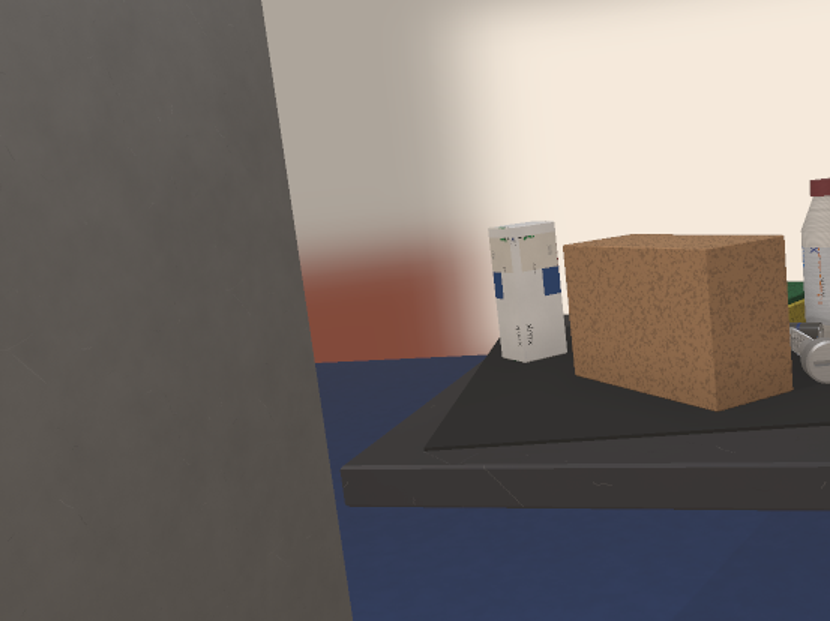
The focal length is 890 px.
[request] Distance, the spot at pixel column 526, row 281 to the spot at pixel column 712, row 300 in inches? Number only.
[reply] 10
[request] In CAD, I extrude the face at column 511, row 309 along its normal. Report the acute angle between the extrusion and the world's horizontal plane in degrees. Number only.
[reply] 0
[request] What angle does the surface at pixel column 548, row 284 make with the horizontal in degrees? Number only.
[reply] 90
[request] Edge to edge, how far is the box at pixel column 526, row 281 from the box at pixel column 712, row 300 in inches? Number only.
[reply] 3
